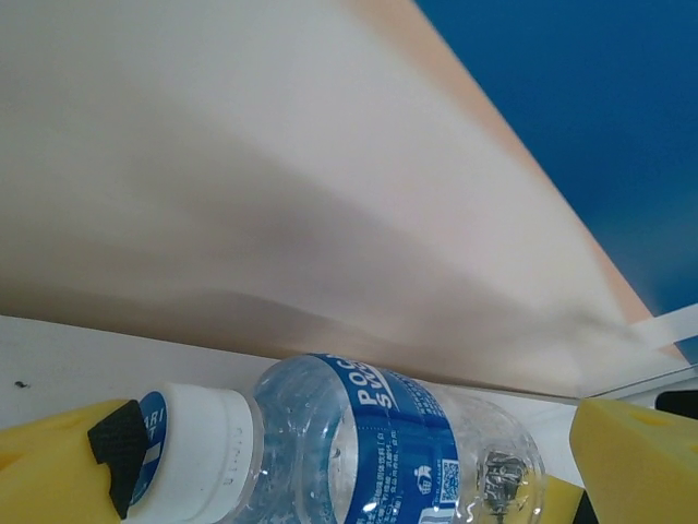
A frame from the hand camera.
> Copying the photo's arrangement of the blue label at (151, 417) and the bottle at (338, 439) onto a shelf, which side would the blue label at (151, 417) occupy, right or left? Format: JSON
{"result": "left"}
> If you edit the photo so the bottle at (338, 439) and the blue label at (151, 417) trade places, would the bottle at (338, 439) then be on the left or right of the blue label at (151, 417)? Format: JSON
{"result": "left"}
